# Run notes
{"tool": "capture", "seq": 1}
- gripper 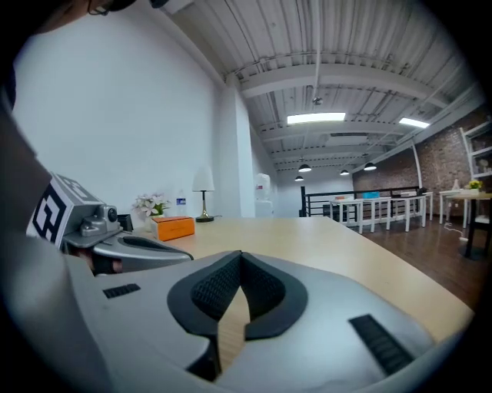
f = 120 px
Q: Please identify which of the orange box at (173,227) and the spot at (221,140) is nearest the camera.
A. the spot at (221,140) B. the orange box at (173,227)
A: B.
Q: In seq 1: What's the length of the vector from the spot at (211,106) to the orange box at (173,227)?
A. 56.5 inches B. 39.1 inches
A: A.
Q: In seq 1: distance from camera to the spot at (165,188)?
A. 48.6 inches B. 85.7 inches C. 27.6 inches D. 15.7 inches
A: C.
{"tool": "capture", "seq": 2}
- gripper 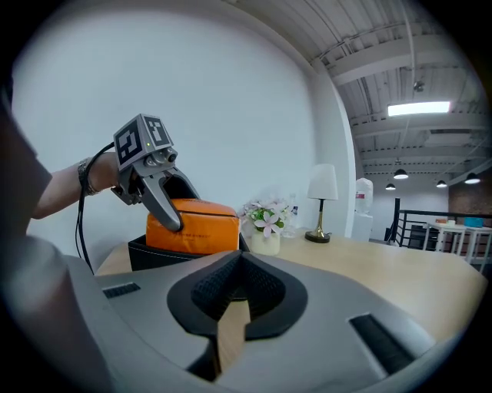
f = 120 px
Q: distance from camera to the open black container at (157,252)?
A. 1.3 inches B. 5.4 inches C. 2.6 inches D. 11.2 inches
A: B.
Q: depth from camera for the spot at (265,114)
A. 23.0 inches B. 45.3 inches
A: A.
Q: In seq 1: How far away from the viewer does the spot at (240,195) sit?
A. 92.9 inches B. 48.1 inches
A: B.
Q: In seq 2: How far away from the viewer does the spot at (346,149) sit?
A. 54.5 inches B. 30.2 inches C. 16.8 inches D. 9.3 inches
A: B.
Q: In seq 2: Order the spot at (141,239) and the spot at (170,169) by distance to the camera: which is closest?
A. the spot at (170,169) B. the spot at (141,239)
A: B.
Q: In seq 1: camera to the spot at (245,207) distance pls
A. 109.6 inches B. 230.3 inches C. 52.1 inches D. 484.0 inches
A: C.
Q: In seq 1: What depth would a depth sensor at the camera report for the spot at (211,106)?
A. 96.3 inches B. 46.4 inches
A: B.
